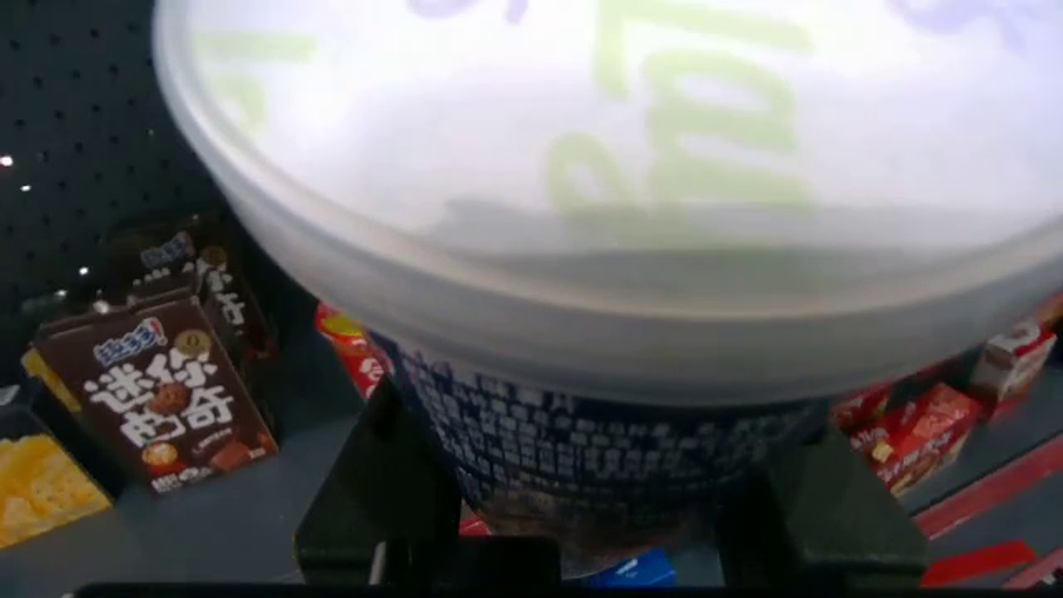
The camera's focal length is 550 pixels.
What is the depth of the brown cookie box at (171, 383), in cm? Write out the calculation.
True size ≈ 9.4 cm
Endpoints: (91, 424), (226, 355)
Size in the image = √((226 - 91)² + (424 - 355)²) = 152 px
Distance = focal length · true size / size in the image = 550 · 9.4 / 152 = 34.0 cm
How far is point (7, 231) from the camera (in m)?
0.423
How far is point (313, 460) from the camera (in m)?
0.411
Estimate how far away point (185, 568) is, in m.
0.350
